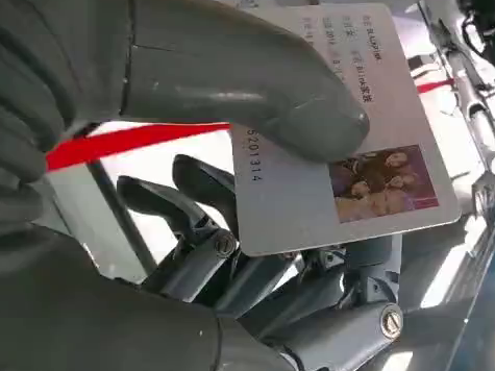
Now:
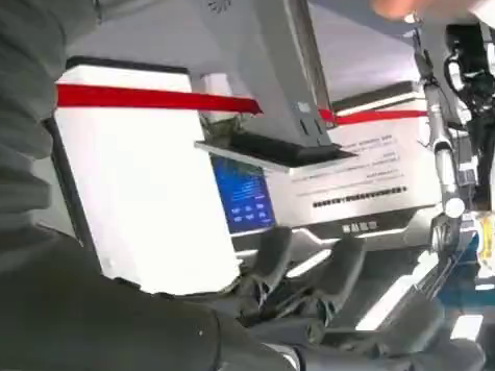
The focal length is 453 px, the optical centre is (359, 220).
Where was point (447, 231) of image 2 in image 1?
[489, 194]
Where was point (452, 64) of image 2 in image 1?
[469, 26]
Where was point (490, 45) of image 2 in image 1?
out of view
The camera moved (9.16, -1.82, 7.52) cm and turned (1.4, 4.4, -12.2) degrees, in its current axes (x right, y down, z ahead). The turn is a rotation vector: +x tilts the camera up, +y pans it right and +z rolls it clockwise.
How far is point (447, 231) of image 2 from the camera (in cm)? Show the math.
Match in image 1: (489, 194)
Lens distortion: small
With the camera's turn undone = (489, 194) rotated by (-1.4, -4.4, 12.2) degrees = (454, 229)
Parallax in x = 454 - 447 = 7 px, too small to triangulate
Depth ≈ 525.3 cm
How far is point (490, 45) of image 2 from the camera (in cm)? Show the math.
Match in image 1: out of view, so can't triangulate
Depth ≈ 200.2 cm
